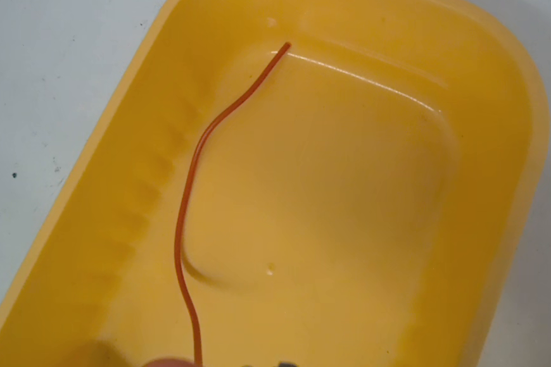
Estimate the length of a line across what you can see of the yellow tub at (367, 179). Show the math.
True size ≈ 16.6 cm
Edges: (55, 202), (481, 346)
Size in pixels = √((481 − 55)² + (346 − 202)²) = 450 px
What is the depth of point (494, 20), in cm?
17.3
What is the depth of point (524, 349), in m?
0.19
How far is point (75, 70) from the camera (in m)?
0.28
